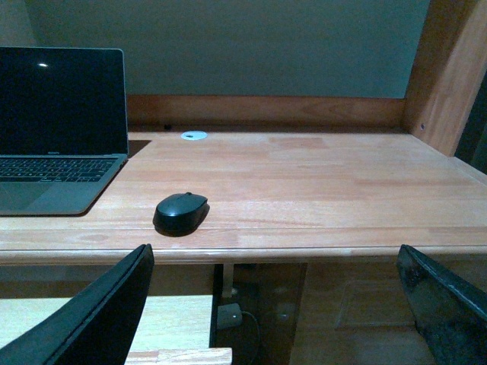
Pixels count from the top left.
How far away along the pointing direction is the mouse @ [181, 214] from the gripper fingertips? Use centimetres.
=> 22.7
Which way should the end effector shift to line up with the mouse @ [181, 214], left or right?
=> left
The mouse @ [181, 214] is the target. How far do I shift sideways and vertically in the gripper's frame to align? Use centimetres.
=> left 8.5 and down 14.5
